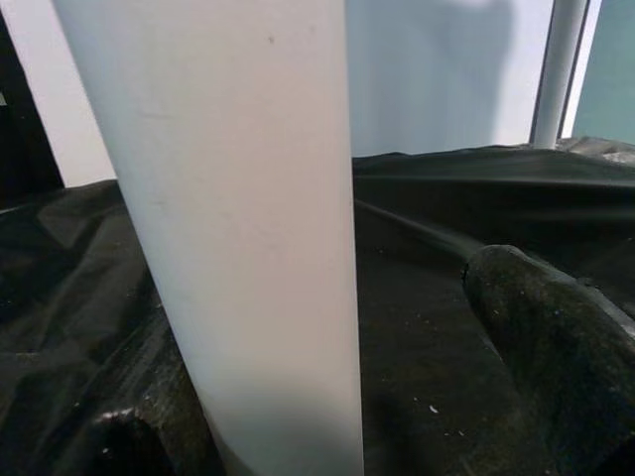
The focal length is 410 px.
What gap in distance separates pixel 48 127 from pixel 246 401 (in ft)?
1.851

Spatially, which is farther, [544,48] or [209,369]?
[544,48]

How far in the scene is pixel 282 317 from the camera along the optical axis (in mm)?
58

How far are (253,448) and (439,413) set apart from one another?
130mm

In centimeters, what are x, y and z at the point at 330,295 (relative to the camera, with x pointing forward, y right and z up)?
(6.1, 0.1, -0.9)

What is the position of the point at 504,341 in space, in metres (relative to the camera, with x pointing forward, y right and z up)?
(0.081, 0.036, -0.021)

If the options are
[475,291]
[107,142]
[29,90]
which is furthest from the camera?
[29,90]

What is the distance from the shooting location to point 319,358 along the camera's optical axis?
0.063 meters

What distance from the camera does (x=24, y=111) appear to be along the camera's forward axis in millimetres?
481

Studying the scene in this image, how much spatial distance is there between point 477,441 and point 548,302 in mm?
117

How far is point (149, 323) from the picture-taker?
0.234 ft

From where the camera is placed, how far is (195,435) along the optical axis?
64 millimetres

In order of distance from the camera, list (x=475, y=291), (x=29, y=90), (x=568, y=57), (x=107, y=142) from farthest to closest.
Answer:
(x=568, y=57) → (x=29, y=90) → (x=475, y=291) → (x=107, y=142)

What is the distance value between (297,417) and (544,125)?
2.556 feet

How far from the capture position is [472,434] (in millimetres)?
164

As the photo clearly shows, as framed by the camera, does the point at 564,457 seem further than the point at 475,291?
No

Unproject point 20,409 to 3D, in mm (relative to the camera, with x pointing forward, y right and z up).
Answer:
(168, -128, -72)

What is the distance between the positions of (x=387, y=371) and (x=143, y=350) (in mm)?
152

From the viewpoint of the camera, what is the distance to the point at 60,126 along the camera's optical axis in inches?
19.45

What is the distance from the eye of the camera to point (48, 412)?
0.168 m

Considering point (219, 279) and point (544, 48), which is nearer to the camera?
point (219, 279)

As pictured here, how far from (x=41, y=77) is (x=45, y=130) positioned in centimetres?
6.1

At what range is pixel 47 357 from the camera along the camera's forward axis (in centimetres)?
20.0
